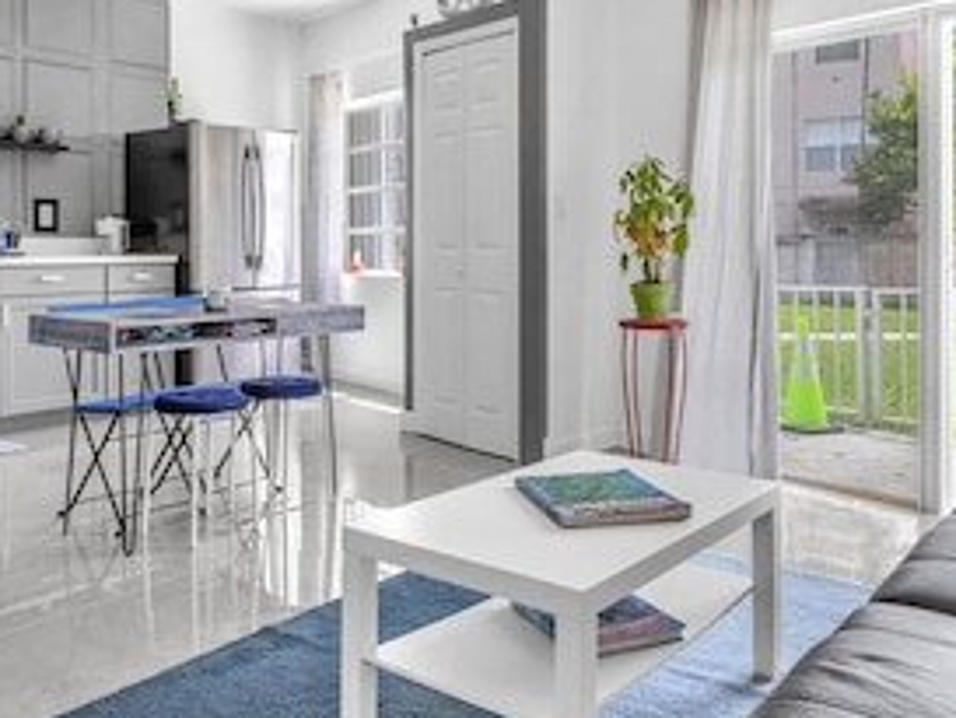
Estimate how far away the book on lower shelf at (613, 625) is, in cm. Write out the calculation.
Edges: (512, 605), (684, 629)
Real size: about 34.6 cm
Apparent size = sqrt((684 - 512)^2 + (629 - 605)^2) = 174 px
Focal length: about 950 px
Depth = focal length * real size / apparent size = 950 * 34.6 / 174 = 188.9 cm
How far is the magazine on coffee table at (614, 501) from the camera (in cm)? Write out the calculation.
Edges: (516, 482), (691, 513)
Real size: about 37.0 cm
Apparent size = sqrt((691 - 516)^2 + (513 - 482)^2) = 178 px
Depth = focal length * real size / apparent size = 950 * 37.0 / 178 = 197.5 cm
